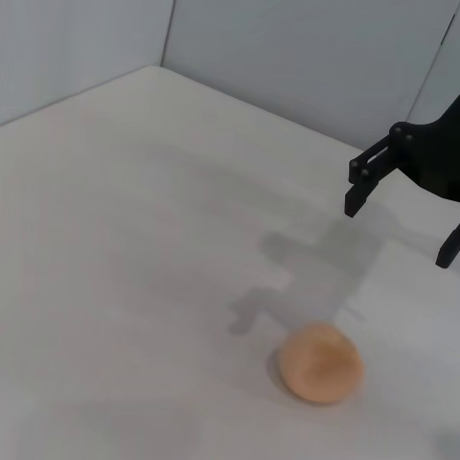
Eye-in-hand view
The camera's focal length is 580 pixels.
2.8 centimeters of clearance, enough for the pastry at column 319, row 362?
no
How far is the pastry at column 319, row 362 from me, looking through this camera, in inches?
18.0
